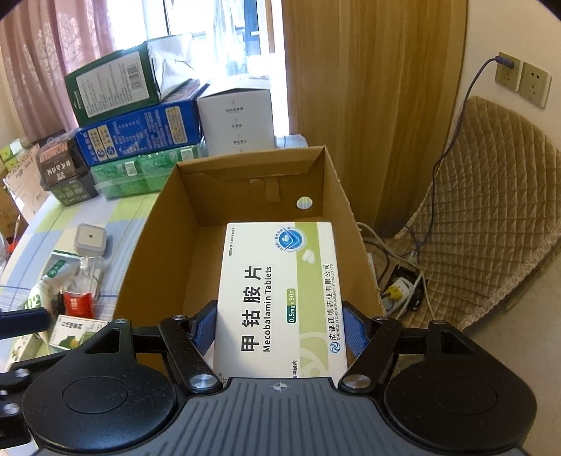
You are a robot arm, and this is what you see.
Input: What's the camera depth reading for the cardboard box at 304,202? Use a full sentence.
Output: The cardboard box at 304,202 sits 39.9 centimeters from the camera.
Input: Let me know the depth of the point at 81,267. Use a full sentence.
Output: Seen from the camera, the point at 81,267 lies at a depth of 37.2 centimeters.
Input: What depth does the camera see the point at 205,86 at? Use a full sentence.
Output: The estimated depth of the point at 205,86 from the camera is 44.5 centimeters.
